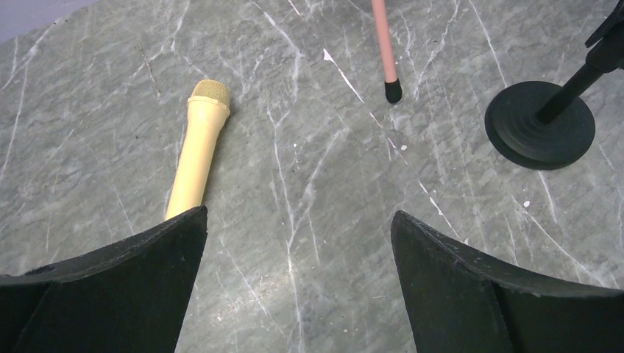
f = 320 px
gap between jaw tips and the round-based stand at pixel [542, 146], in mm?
about 328 millimeters
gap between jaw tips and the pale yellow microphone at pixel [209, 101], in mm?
about 259 millimeters
